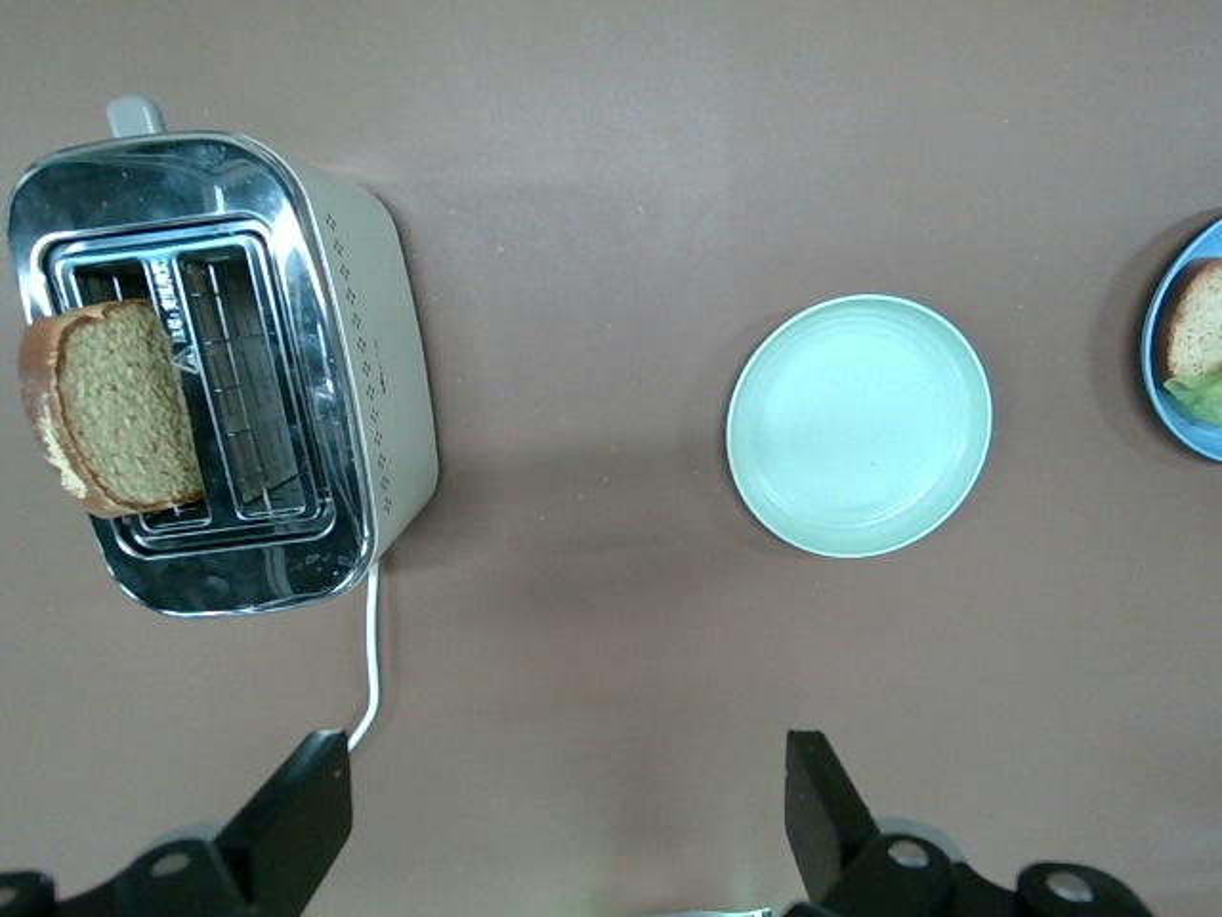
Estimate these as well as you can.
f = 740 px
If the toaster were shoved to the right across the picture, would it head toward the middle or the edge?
the middle
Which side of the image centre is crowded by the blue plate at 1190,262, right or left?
right
